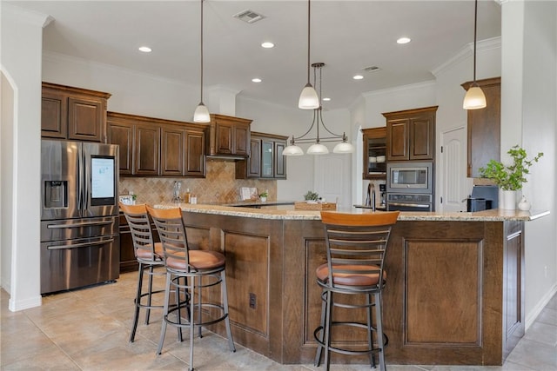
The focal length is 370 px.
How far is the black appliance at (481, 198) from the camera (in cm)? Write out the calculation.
Opposite edges: (463, 200), (498, 200)
True size ≈ 35.3 cm
Size in the image = 498 - 463 = 35 px
Depth = focal length · true size / size in the image = 370 · 35.3 / 35 = 373.2 cm
